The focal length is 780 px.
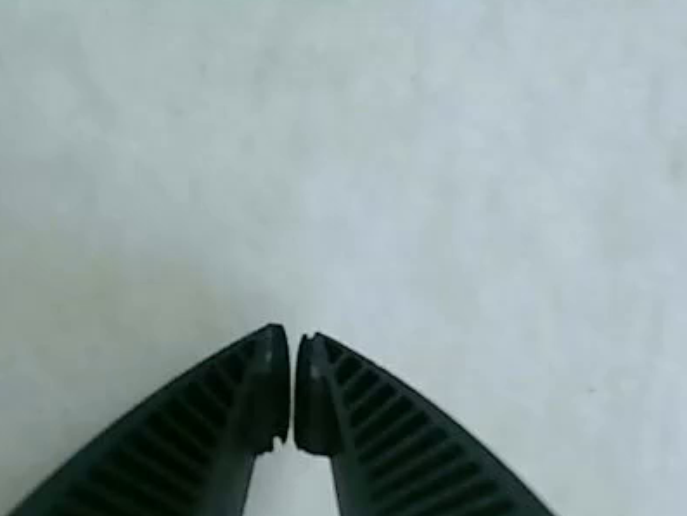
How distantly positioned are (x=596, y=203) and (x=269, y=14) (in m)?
0.087

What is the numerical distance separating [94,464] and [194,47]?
0.339 ft

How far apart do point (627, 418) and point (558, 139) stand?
68mm

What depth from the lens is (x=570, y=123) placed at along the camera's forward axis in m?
0.184

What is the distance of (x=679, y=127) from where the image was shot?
18.8 centimetres

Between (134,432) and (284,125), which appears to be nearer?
(134,432)

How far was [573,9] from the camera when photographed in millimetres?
186

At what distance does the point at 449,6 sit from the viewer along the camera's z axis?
0.597 ft

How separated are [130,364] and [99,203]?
0.035 metres

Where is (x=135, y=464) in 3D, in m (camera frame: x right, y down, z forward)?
(-0.027, 0.027, 0.102)

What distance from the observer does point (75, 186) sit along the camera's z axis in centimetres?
16.8

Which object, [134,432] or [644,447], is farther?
[644,447]

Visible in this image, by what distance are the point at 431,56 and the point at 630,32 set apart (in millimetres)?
50

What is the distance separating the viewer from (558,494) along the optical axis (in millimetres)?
180

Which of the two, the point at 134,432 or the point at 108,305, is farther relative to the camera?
the point at 108,305

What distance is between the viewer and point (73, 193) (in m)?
0.168

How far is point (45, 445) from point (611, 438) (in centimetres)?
12.7

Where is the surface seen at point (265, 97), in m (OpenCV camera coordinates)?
(-0.017, -0.036, 0.175)

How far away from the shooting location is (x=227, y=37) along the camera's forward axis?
0.175m

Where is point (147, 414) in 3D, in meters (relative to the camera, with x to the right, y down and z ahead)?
(-0.028, 0.022, 0.111)

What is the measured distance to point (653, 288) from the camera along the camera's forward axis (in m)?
0.184
